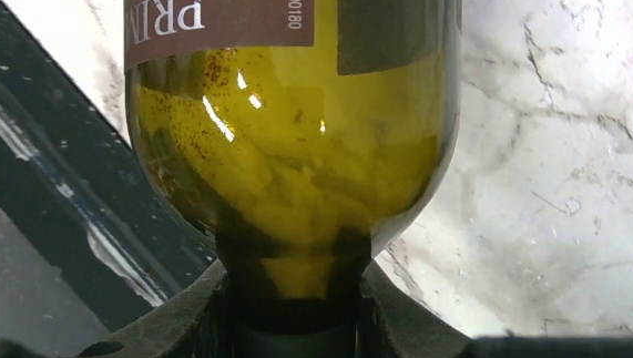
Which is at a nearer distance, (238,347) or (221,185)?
(221,185)

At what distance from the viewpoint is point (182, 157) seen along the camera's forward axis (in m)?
0.086

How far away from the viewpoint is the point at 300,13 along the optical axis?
0.076 meters

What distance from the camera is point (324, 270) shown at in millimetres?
93

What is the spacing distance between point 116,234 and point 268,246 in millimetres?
253

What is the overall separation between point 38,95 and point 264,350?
0.274 metres

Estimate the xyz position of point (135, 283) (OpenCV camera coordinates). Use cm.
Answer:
(-12.0, 6.9, 31.6)

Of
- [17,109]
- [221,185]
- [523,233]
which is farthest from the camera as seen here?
[17,109]

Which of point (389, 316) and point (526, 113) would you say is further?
point (526, 113)

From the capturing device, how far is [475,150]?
0.216m

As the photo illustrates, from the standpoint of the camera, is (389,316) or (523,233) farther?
(523,233)

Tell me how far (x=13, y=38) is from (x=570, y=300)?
34.3cm

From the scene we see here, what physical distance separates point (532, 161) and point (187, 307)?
0.554 ft

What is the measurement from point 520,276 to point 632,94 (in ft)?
0.302

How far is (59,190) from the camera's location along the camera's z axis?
0.317 meters

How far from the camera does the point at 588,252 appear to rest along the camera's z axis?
0.211m

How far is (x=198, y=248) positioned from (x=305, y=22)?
235 millimetres

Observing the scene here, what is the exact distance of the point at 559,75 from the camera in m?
0.195

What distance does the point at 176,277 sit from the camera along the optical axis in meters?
0.303

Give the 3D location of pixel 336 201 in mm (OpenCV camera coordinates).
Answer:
(4, 4, 85)

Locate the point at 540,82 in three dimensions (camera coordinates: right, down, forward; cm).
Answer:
(9.3, -4.0, 19.9)

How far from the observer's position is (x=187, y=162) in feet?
0.280

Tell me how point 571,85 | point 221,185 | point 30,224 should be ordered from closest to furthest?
point 221,185
point 571,85
point 30,224
